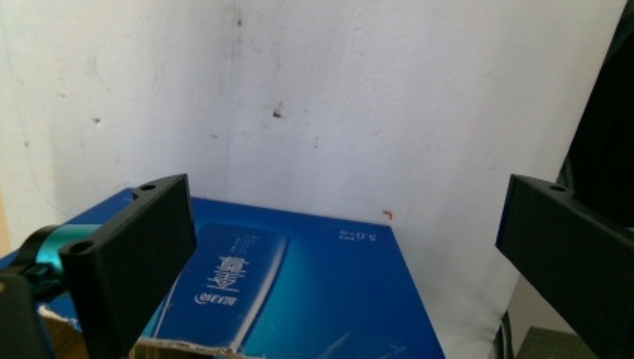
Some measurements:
Query: Work out how far the spot at pixel x=613, y=163 is from the spot at pixel x=133, y=141.
A: 0.205 m B: 0.096 m C: 0.045 m D: 0.438 m
Result: D
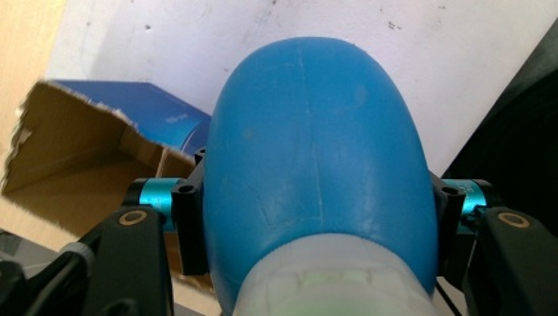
Query: Work out how far the spot at pixel x=327, y=32 is from the spot at pixel x=320, y=84.
A: 0.284 m B: 1.076 m C: 0.690 m D: 0.443 m
Result: A
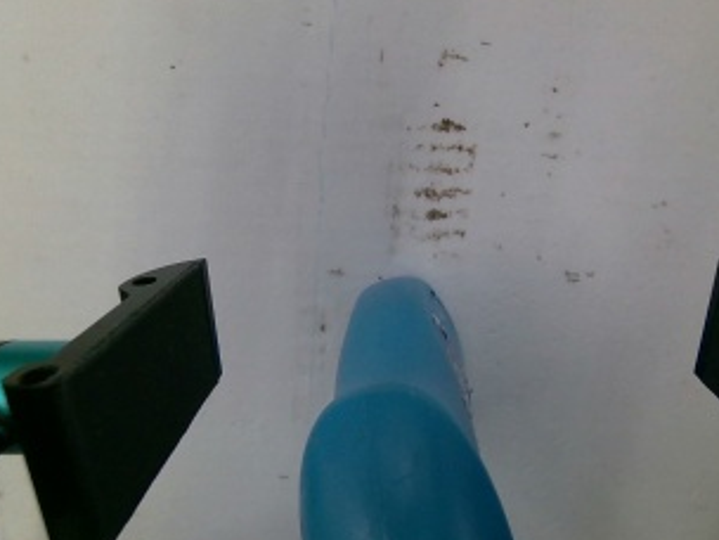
Query: Work out how far the spot at pixel x=202, y=50 is from the spot at pixel x=464, y=448.
A: 0.224 m B: 0.386 m
Result: A
